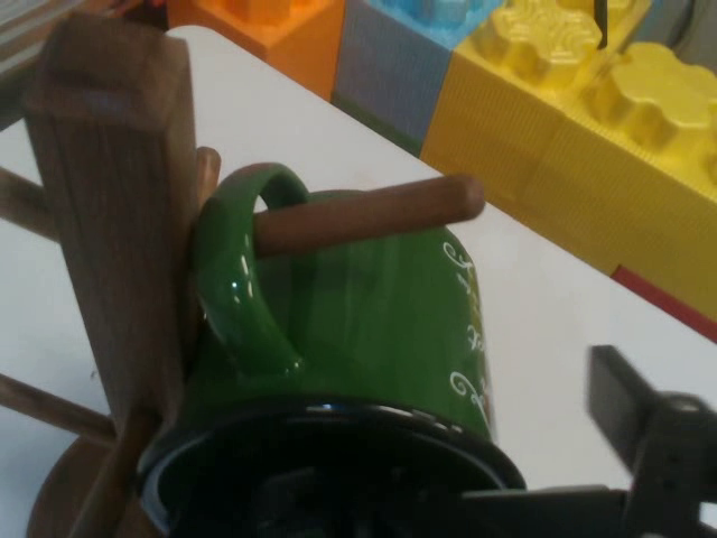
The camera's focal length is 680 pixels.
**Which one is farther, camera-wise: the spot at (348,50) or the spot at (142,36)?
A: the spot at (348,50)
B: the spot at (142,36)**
A

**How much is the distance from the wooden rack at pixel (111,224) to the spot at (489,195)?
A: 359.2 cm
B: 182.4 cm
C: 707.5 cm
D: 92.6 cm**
D

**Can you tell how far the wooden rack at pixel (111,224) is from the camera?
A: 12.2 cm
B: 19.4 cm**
A

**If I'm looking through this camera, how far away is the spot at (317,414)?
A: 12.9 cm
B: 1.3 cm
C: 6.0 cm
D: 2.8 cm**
A

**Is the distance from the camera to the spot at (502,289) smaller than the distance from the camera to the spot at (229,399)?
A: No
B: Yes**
A

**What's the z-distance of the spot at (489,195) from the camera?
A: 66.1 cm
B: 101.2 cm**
B

